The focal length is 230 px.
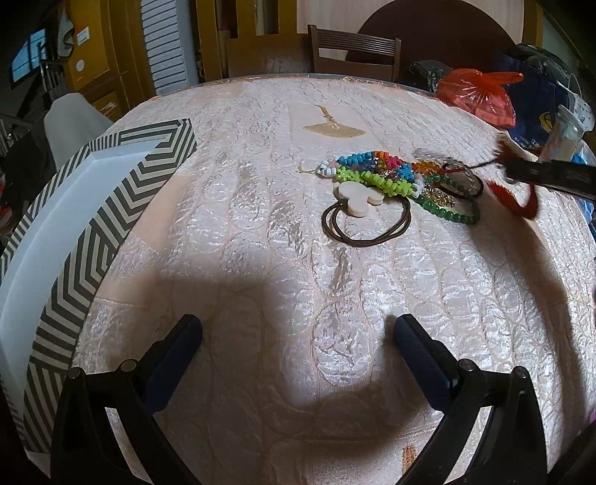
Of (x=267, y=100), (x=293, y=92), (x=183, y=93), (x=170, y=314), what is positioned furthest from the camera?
(x=183, y=93)

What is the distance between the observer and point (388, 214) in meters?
0.158

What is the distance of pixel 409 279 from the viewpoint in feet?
0.416

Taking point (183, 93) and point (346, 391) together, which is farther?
point (183, 93)

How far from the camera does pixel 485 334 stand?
101 millimetres

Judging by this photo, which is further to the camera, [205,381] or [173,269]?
[173,269]

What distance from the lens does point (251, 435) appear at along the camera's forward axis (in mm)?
78

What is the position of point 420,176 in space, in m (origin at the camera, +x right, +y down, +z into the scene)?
(0.098, -0.060, 0.159)

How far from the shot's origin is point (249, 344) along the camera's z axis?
0.105m

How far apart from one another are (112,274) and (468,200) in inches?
12.17

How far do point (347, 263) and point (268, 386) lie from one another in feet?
0.266

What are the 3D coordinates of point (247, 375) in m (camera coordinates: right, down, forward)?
(-0.024, 0.059, 0.096)

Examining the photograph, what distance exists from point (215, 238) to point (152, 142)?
0.182 m

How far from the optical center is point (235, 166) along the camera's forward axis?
194mm

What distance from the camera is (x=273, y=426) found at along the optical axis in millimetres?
81

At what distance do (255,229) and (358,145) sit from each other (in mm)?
152

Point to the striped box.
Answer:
(93, 209)

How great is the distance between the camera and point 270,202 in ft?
0.537
